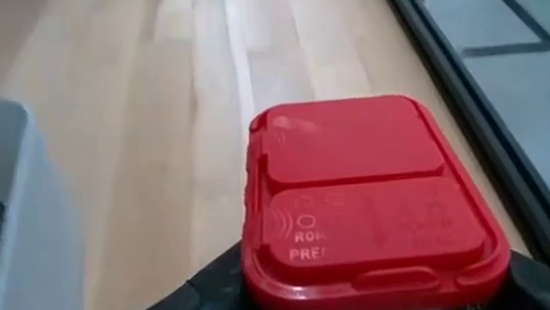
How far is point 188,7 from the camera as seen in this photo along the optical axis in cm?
44.6

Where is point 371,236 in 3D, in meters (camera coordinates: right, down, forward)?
(0.016, 0.014, 0.071)

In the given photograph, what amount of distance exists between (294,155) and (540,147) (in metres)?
1.77

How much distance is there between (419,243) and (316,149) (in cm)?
3.2

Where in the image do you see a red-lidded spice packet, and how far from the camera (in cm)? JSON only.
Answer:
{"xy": [370, 211], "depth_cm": 7.6}

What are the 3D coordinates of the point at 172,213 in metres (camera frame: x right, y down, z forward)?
(-0.062, 0.036, 0.268)

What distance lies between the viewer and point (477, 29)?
2152mm

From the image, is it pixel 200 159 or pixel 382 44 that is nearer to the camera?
pixel 200 159

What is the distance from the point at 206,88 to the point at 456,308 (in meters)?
0.31

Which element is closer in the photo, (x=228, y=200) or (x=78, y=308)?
(x=78, y=308)

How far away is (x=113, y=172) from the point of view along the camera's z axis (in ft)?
0.96

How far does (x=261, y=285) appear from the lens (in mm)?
69

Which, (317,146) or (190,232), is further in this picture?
(190,232)

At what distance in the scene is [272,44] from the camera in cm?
39.6

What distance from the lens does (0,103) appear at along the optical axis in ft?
0.70

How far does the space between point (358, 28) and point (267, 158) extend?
0.35m

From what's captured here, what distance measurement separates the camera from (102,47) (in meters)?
0.40

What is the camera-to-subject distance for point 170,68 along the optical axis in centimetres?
37.4
